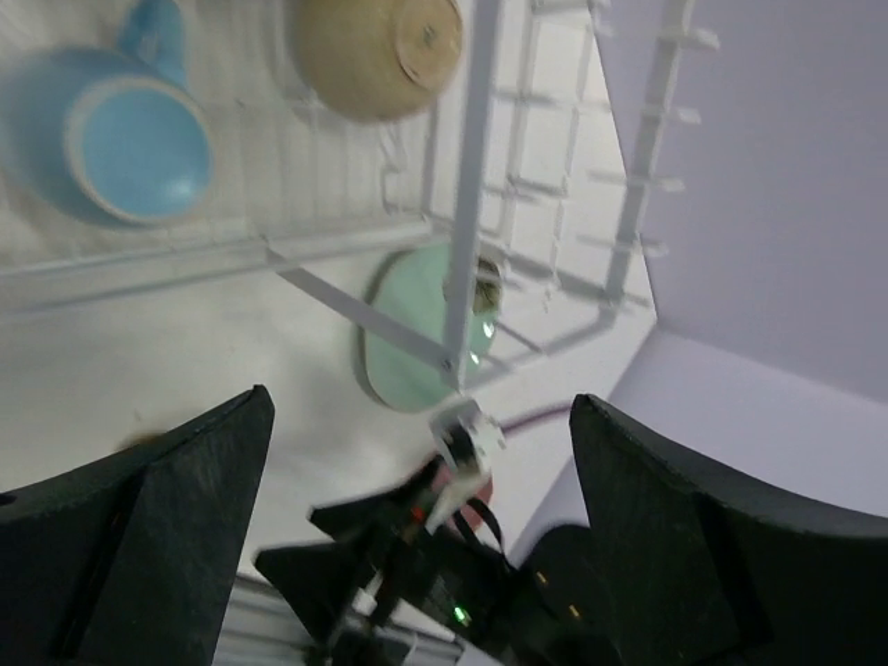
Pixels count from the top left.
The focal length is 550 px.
Suppose the lens faces north horizontally: is the light blue mug more to the east or west of the image centre?
west

Suppose you trimmed away the right half of the picture. Would most of the light blue mug remain?
yes

